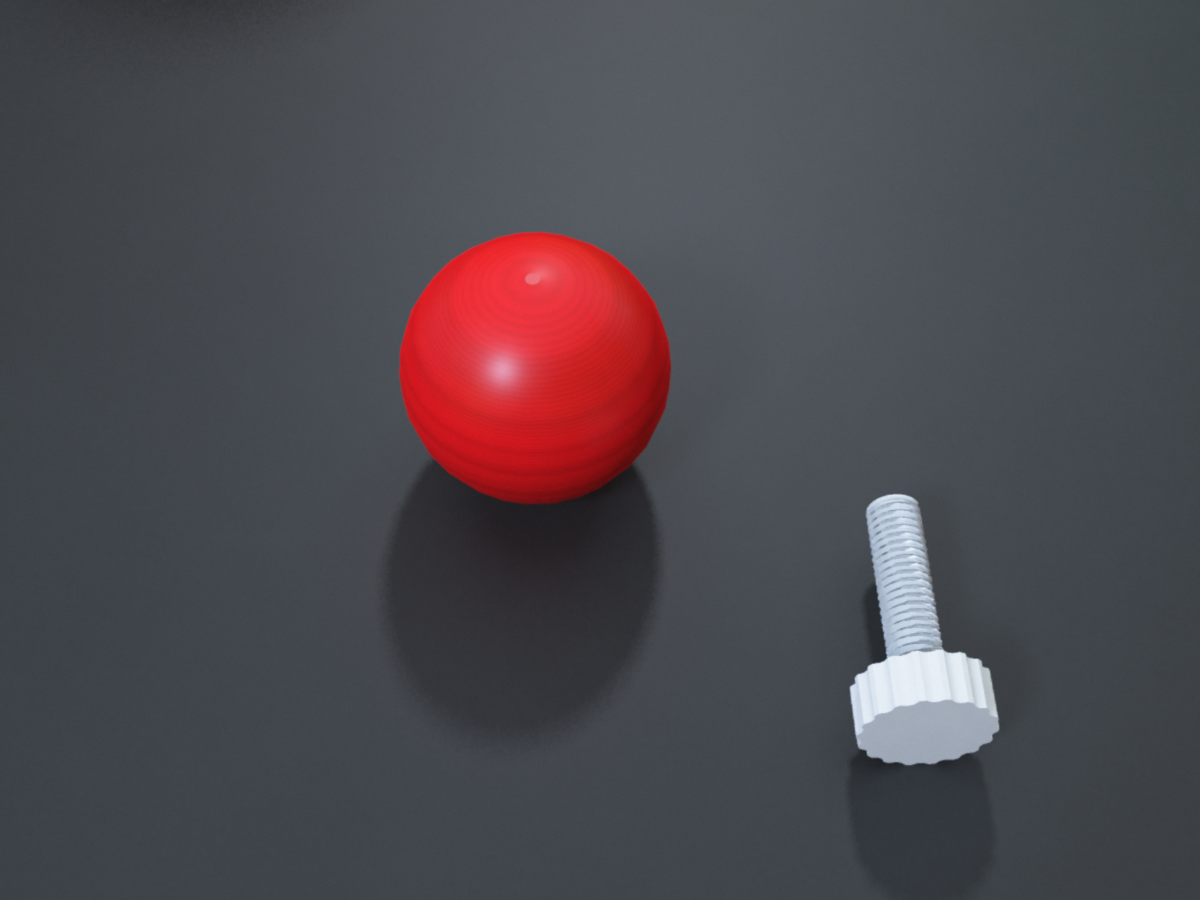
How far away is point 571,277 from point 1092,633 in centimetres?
9.2

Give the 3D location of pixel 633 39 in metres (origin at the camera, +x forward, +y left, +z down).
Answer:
(0.340, -0.006, -0.076)

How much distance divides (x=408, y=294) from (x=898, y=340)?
81mm

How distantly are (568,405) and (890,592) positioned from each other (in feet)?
0.172

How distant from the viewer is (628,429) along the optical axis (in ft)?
0.845

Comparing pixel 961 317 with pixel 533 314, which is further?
pixel 961 317

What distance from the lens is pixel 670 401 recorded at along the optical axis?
0.953 feet

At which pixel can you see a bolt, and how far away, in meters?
[917,675], 0.240 meters

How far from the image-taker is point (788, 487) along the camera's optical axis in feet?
0.922

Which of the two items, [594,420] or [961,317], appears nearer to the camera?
[594,420]

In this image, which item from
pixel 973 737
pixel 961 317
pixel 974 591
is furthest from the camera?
pixel 961 317

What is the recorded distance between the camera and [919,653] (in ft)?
0.795

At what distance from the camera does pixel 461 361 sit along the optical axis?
25.1cm

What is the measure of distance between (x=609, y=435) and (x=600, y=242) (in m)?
0.064

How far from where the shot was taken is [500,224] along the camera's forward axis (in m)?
0.312

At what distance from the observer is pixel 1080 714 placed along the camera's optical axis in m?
0.258

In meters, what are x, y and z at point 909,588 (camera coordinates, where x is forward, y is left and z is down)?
(0.255, -0.043, 0.019)

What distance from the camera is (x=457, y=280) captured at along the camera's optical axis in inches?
10.11
